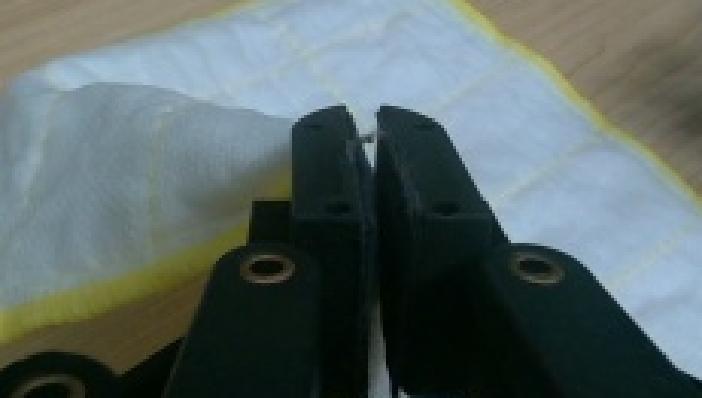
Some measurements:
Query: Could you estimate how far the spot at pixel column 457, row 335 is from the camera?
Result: Approximately 0.083 meters.
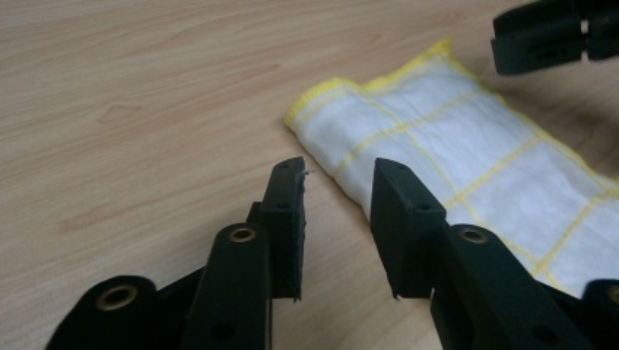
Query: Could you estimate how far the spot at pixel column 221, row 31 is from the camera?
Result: Approximately 0.230 meters.
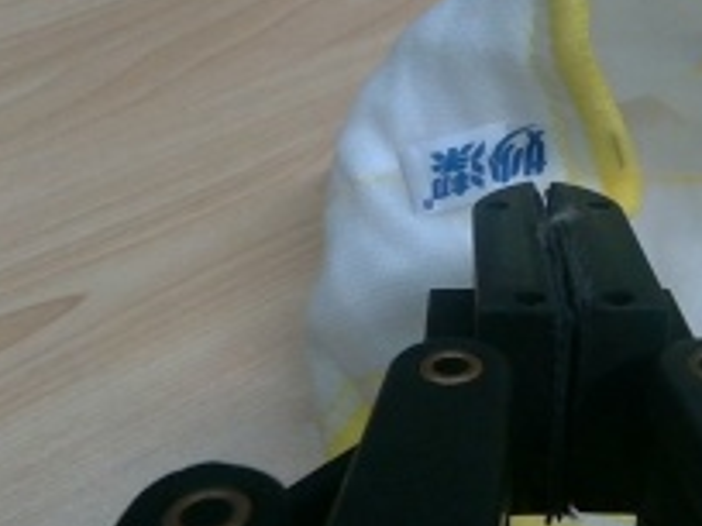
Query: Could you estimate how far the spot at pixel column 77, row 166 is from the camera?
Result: Approximately 0.218 meters.
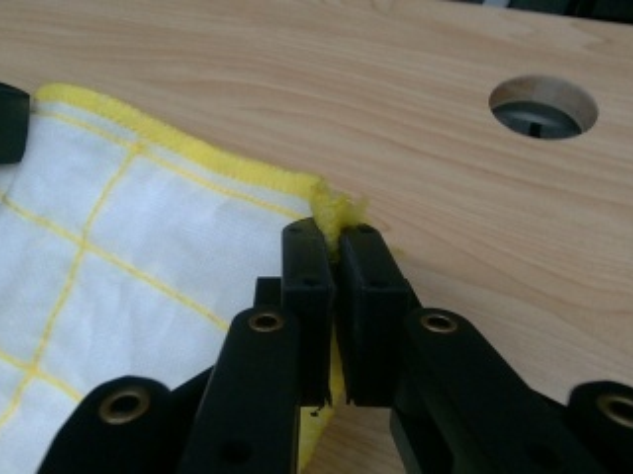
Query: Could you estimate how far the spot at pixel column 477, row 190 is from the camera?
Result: Approximately 0.197 meters.
